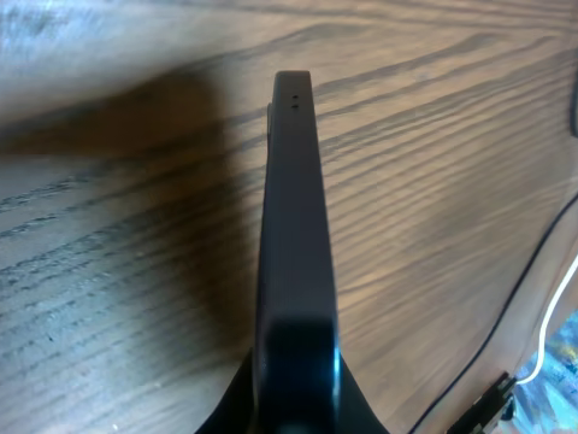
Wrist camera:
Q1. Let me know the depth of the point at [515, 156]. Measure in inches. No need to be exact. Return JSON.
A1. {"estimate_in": 10}

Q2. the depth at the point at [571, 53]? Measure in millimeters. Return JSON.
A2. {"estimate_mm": 252}

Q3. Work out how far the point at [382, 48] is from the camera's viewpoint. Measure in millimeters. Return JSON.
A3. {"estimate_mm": 144}

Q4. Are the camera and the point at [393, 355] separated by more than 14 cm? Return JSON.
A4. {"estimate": true}

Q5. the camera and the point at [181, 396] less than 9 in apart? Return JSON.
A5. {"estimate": true}

